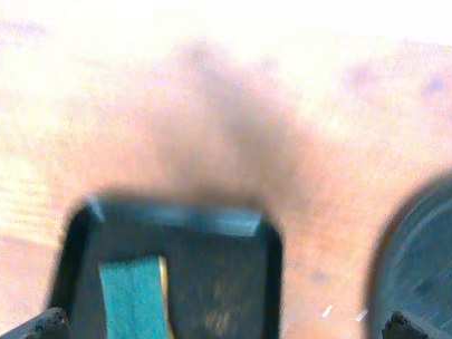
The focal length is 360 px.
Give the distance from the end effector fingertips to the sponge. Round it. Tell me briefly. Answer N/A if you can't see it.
I estimate 0.22 metres.
